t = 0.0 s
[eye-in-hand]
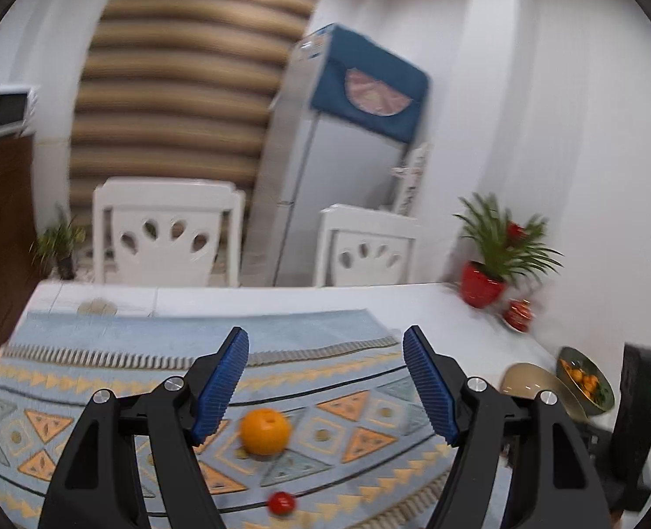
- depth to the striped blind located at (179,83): 1.120 metres
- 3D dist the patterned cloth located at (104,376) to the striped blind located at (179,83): 1.574 metres
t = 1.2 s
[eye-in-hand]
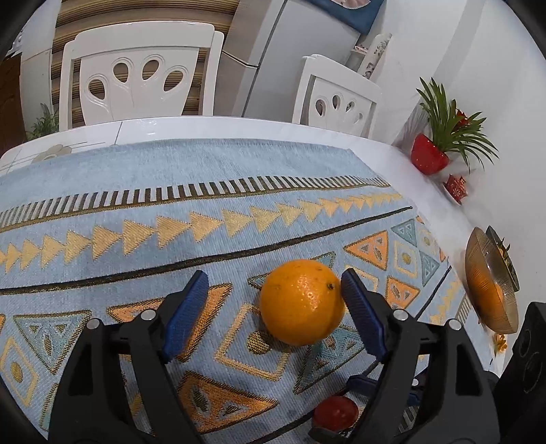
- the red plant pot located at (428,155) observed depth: 0.551 metres
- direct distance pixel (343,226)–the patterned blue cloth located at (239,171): 0.128 metres
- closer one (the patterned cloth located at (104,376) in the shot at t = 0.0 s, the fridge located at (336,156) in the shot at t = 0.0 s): The patterned cloth
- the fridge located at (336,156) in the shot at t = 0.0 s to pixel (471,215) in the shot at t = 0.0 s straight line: 0.609 metres
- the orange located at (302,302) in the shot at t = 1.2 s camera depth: 0.104 metres
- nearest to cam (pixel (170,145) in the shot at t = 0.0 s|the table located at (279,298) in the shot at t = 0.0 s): The table located at (279,298) in the shot at t = 0.0 s
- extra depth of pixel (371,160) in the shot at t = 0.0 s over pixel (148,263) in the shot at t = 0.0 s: 0.627 metres
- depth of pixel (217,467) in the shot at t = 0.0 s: 0.208 metres
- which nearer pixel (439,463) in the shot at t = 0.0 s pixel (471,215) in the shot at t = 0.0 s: Pixel (439,463) in the shot at t = 0.0 s
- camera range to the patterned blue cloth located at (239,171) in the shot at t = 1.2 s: 0.227 metres
